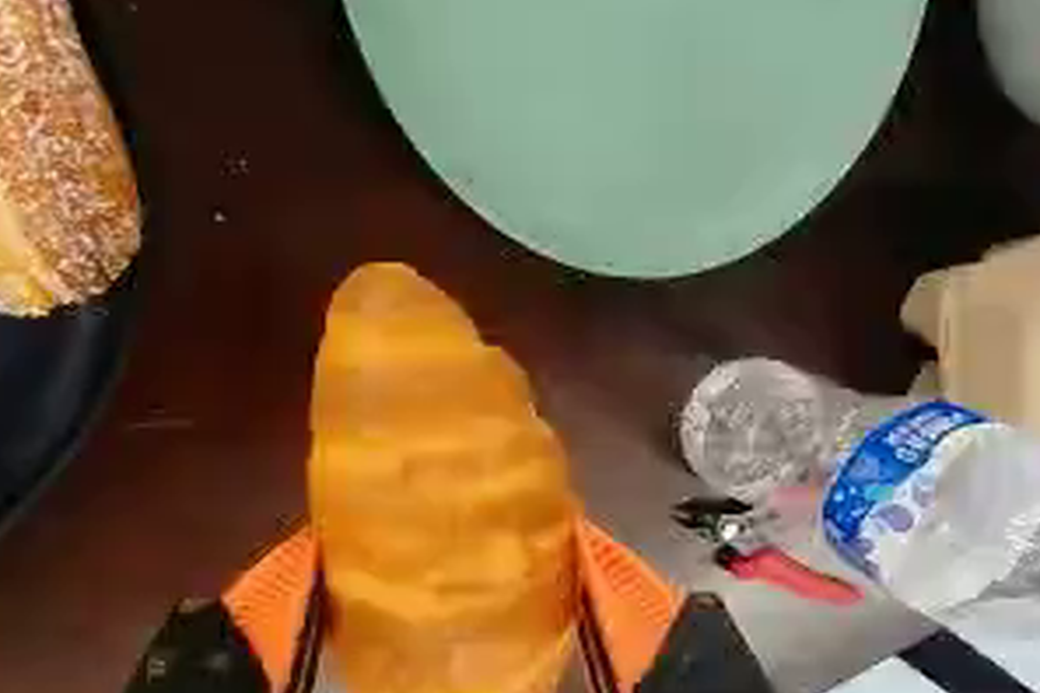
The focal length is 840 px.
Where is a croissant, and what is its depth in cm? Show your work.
Position in the image: (449, 540)
Edges: (316, 542), (576, 542)
Size in pixels = 576 - 316 = 260 px
Actual size ≈ 5.6 cm
Depth = focal length · actual size / size in pixels = 840 · 5.6 / 260 = 18.1 cm
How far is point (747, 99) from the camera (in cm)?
33.4
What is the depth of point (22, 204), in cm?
20.3
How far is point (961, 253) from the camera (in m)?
0.409
